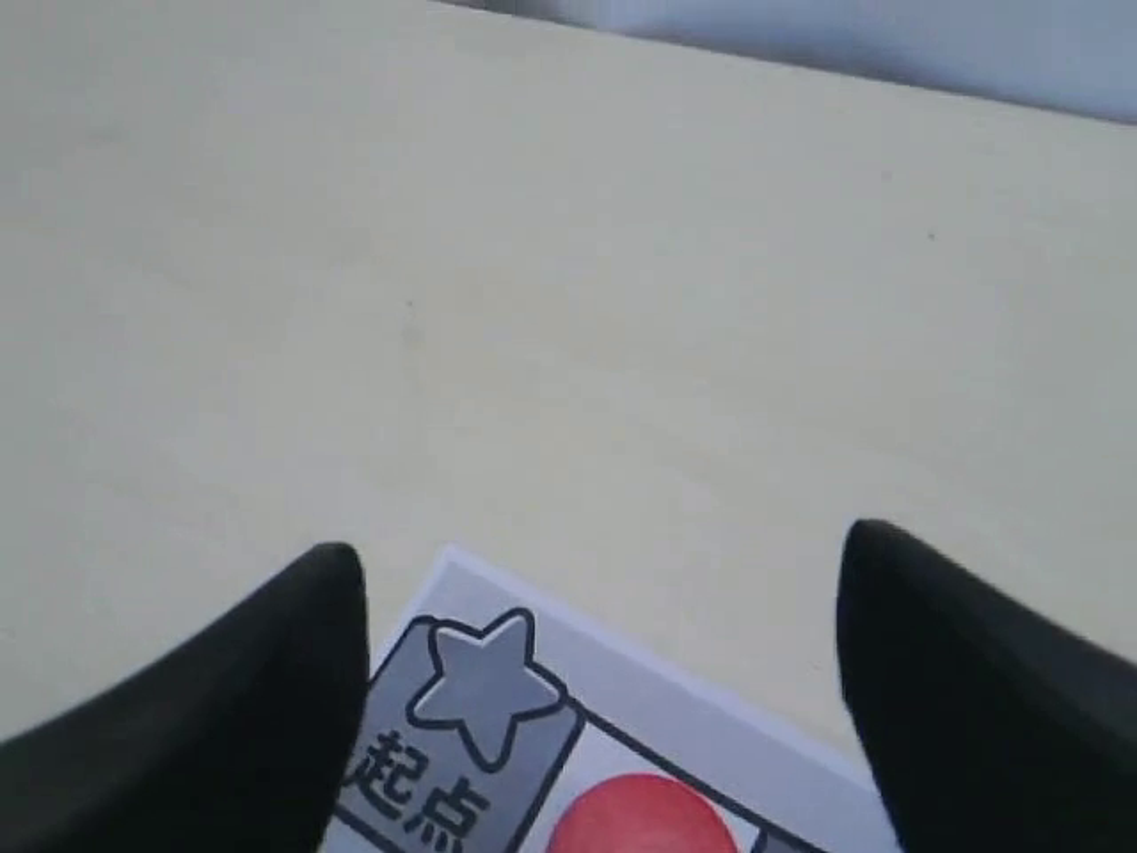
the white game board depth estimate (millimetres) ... 216
